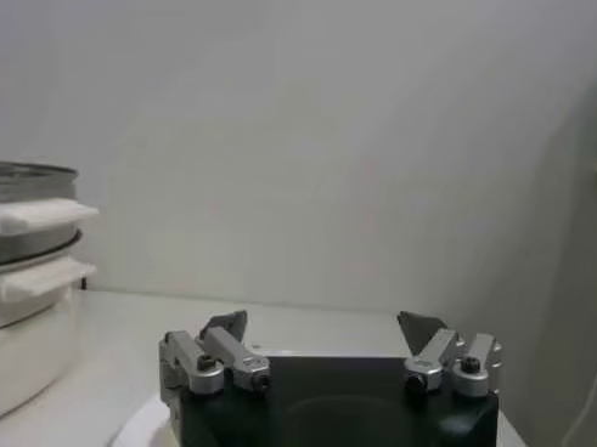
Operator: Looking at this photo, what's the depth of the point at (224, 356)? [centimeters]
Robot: roughly 15.9 cm
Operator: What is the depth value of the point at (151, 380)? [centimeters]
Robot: roughly 45.2 cm
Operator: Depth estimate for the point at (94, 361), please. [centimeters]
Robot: roughly 48.0 cm
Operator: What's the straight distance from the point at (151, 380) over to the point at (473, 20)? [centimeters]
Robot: roughly 65.0 cm
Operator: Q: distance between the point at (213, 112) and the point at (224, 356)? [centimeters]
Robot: roughly 53.3 cm
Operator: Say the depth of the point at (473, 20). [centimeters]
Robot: roughly 58.6 cm
